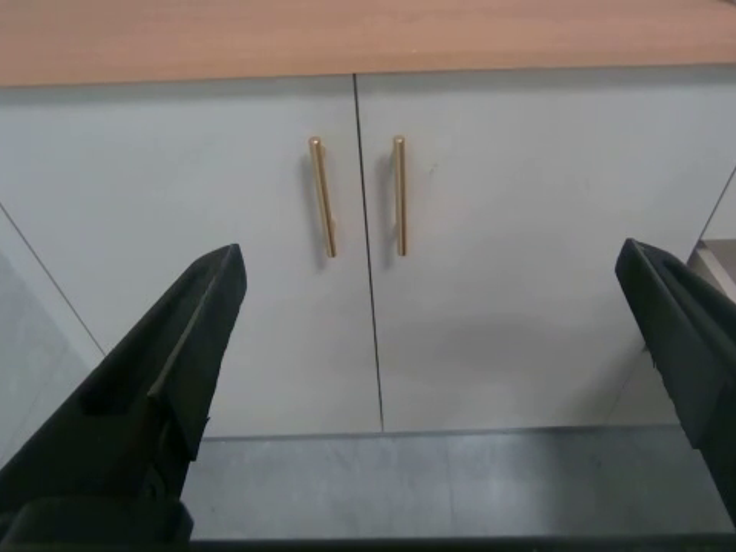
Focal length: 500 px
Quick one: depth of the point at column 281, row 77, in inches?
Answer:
17.9 inches.
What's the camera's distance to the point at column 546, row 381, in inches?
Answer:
32.0 inches.
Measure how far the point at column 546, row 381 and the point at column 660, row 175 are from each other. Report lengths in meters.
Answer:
0.403 meters.
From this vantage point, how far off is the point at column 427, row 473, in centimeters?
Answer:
98.6 centimeters.
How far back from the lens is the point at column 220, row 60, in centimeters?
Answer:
43.6 centimeters.
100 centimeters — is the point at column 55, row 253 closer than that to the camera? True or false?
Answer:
True.
